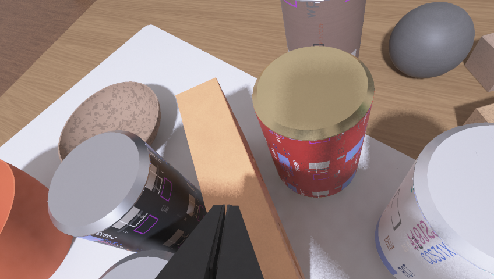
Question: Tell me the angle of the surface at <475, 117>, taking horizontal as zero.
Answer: ~90 degrees

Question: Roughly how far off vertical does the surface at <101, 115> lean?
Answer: ~45 degrees

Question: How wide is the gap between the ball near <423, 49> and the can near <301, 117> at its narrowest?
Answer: ~80 mm

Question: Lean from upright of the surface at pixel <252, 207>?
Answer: ~90 degrees

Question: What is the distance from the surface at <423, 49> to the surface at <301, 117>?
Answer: ~155 mm

